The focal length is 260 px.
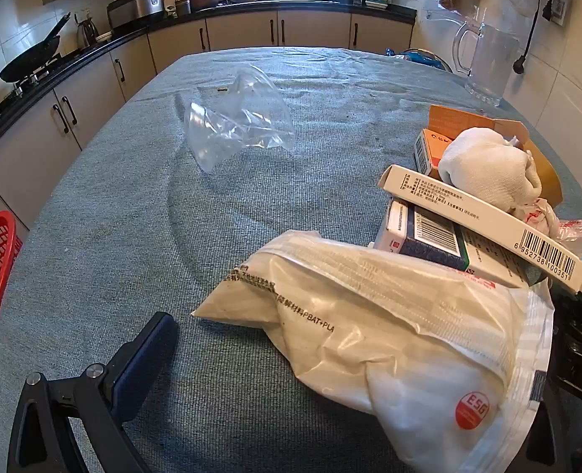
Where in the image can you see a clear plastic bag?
(240, 124)

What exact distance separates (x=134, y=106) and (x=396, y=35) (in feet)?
4.406

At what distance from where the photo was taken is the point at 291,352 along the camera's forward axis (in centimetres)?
7.6

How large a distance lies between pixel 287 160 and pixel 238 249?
0.257ft

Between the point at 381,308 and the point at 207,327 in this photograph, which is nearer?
the point at 381,308

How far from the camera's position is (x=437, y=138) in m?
0.159

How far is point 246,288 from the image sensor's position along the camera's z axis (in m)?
0.086

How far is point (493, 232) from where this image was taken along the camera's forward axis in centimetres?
8.0

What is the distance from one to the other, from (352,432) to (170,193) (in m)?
0.168

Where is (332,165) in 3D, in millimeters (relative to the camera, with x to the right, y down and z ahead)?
(29, -49, 172)

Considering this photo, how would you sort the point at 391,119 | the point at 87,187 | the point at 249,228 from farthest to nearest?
the point at 391,119 → the point at 87,187 → the point at 249,228

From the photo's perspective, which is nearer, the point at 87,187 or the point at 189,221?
the point at 189,221

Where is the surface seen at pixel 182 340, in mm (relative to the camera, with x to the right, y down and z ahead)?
(-48, 47, 102)

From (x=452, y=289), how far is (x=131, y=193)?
0.192m

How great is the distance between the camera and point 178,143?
0.627 feet

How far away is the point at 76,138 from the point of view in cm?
66.9

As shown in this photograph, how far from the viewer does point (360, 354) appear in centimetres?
6.6

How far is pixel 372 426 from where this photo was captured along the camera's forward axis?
0.081 meters
